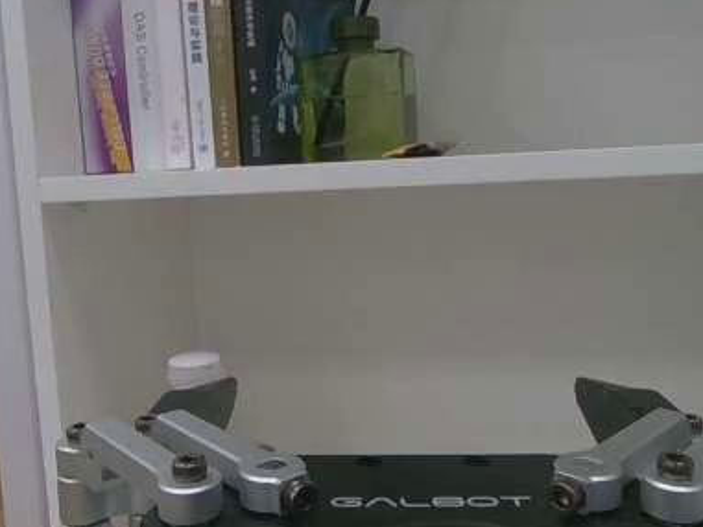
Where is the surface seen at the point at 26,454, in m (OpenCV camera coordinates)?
(-0.371, 0.217, 0.848)

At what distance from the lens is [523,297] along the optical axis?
70.2 cm

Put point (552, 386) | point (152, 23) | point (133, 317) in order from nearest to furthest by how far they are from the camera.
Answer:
point (152, 23)
point (133, 317)
point (552, 386)

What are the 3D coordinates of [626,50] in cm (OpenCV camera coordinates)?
(25.0, -19.5, 64.8)

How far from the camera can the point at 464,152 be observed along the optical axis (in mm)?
693

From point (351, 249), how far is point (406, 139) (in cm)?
17.5

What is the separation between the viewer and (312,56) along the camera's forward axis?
1.942ft

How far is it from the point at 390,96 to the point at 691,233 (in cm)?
31.3

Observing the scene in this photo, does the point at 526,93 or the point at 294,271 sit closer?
the point at 526,93

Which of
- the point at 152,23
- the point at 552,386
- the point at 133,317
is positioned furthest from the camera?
the point at 552,386

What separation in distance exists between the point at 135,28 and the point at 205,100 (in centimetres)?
8.3

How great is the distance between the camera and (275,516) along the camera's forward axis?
0.14 meters

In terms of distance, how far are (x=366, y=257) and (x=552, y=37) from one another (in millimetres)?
275

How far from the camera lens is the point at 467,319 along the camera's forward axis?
717 millimetres

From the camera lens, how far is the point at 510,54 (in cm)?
67.1

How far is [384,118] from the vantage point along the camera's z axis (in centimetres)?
57.9

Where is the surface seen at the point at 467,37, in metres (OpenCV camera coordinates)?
(0.110, -0.215, 0.677)

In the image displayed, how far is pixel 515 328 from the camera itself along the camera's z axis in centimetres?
70.8

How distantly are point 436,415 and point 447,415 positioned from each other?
0.01 m

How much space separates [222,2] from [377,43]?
205 millimetres

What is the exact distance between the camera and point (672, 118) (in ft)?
2.13

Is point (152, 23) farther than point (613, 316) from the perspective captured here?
No

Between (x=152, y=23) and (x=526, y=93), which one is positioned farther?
(x=526, y=93)
